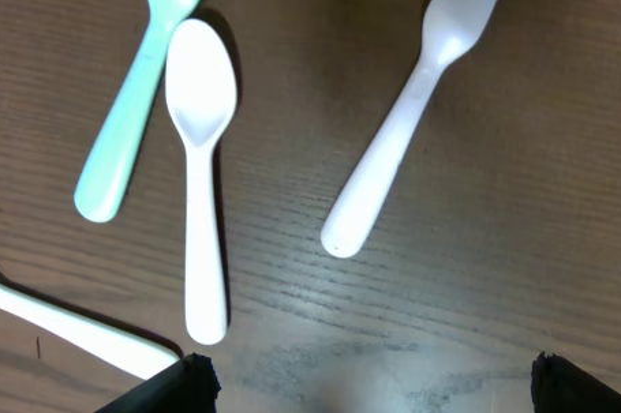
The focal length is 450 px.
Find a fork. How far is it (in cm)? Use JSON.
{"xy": [400, 127], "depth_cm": 20.8}
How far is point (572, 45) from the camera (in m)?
0.200
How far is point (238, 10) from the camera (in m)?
0.200
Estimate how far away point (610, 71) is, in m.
0.203
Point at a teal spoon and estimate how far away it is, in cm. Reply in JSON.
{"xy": [133, 113], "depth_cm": 20.7}
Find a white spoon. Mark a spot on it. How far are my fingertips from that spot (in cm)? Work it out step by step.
Where the fingertips would meet: pixel (365, 379), depth ≈ 9.5 cm
White spoon: pixel (199, 180), depth ≈ 21.3 cm
Ahead = object depth − fingertip depth = 21.3 − 9.5 = 11.8 cm
Right of the fingertips ≈ -8.1 cm
Down from the fingertips ≈ -5.4 cm
Distance = √(ahead² + right² + down²) = √(11.8² + (-8.1)² + (-5.4)²) = 15.3 cm
